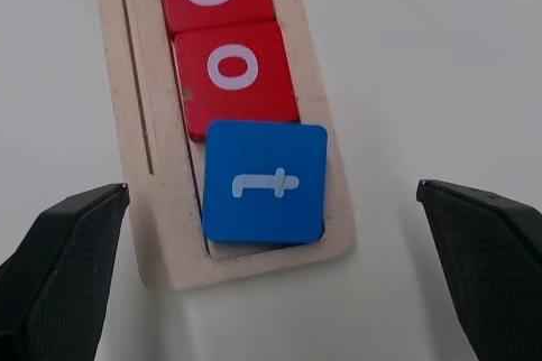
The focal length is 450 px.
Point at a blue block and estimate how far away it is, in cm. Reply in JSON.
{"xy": [265, 167], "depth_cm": 11.1}
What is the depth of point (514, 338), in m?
0.069
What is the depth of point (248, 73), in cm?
12.2
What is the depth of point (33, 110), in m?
0.131
